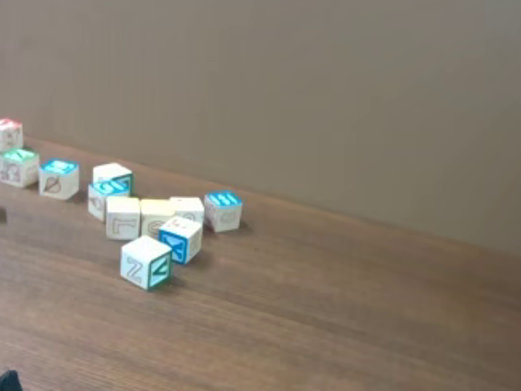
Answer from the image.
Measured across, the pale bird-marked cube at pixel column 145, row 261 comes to 0.04 m.
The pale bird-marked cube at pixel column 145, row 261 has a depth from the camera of 0.42 m.
